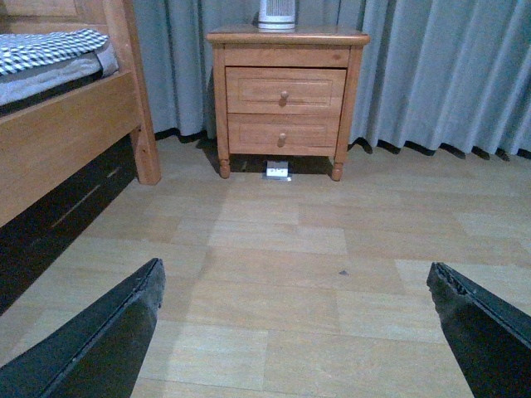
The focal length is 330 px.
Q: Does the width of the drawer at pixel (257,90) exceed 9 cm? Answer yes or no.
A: yes
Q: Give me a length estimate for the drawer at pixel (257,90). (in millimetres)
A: 374 mm
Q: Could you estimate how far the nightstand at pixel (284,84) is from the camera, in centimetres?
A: 105.9 cm
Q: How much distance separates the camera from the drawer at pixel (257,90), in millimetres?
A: 1074 mm
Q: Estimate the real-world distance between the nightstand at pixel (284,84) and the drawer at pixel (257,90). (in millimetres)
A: 90 mm
